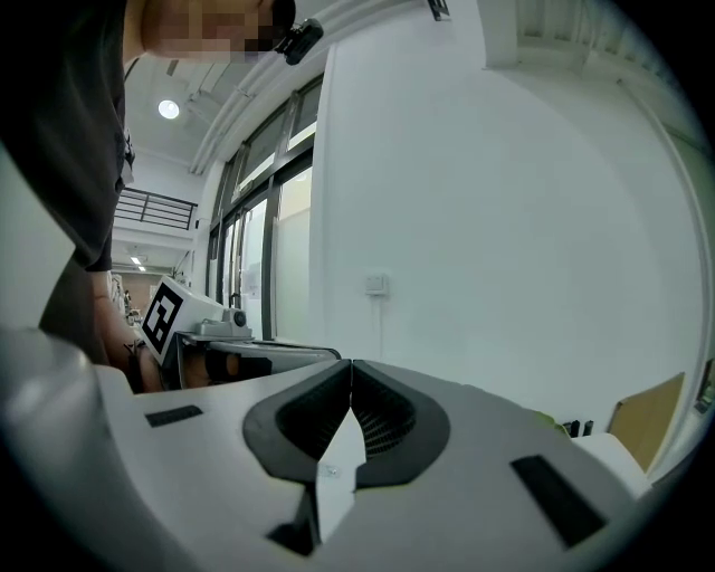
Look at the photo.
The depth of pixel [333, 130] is 0.888 meters.
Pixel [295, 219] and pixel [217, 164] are 4.055 meters apart.
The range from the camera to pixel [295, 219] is 1.529 meters.
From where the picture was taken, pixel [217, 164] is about 3.103 meters away.
